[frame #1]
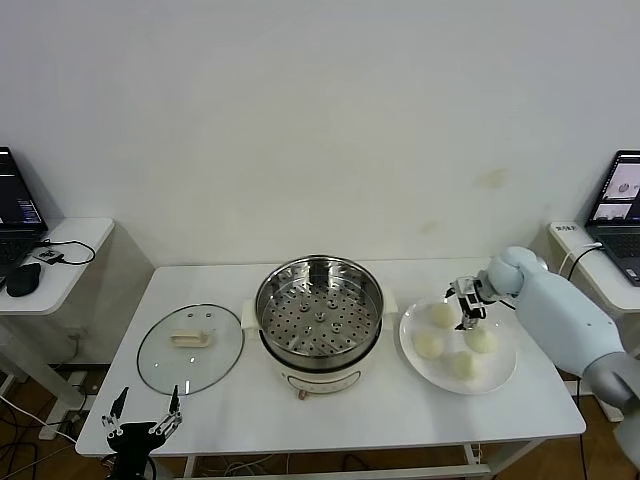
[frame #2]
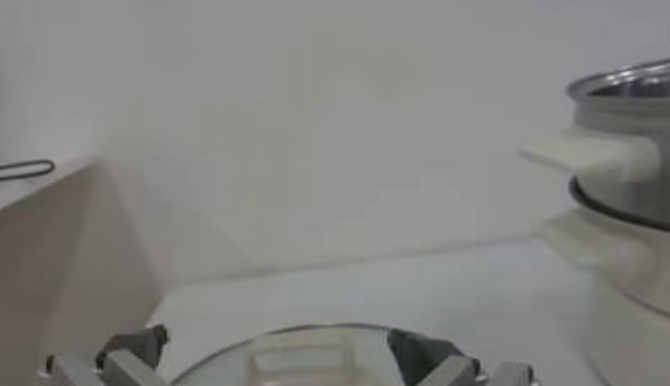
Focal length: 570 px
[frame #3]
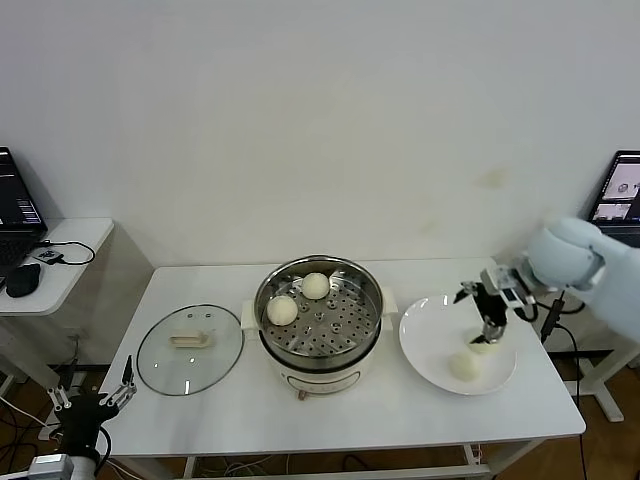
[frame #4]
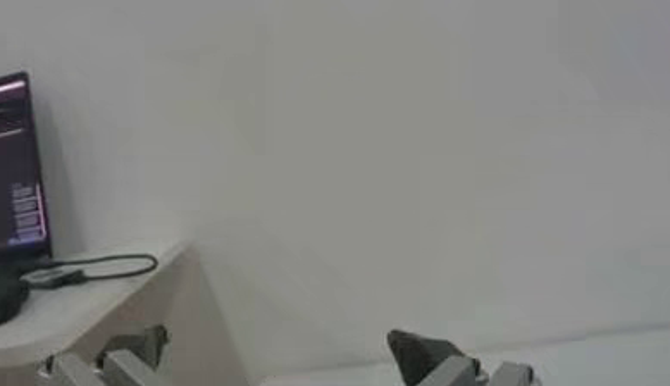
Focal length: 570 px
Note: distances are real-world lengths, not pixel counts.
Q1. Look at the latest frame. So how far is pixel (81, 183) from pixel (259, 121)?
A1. Around 0.270 m.

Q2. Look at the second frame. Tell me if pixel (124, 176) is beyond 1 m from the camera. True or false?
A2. False.

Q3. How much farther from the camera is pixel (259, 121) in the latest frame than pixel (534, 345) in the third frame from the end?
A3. 0.202 m.

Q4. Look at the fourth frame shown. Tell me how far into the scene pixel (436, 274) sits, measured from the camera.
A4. Around 0.730 m.

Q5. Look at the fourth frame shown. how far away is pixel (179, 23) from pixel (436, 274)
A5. Around 0.458 m.

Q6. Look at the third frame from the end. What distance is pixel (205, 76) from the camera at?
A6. Around 0.722 m.

